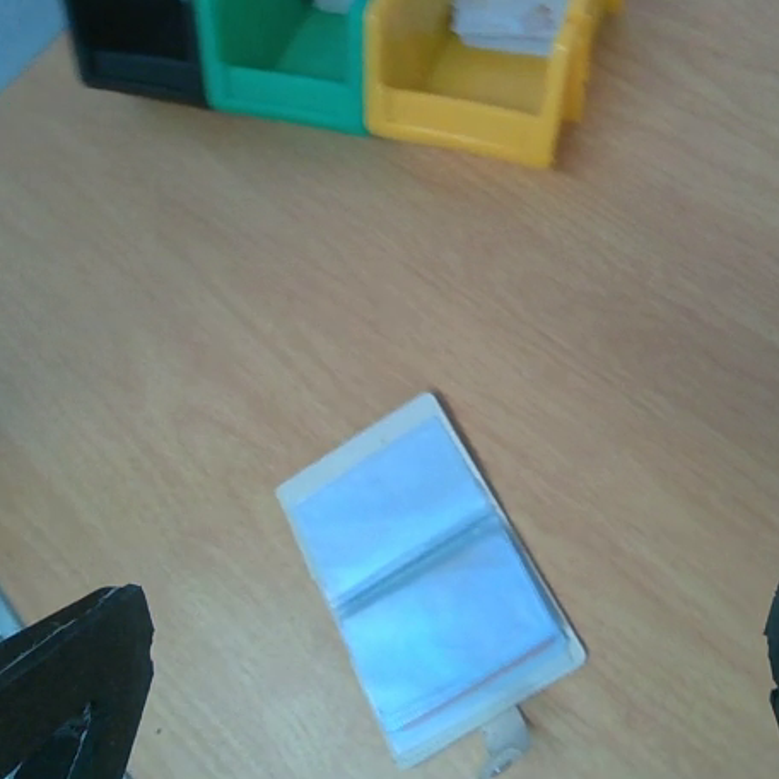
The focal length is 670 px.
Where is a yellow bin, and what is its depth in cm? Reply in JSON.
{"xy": [467, 82], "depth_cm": 44.0}
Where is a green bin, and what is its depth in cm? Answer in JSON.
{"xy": [281, 57], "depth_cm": 48.4}
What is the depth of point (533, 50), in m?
0.430
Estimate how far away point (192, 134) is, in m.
0.484
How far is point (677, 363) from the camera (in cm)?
35.1
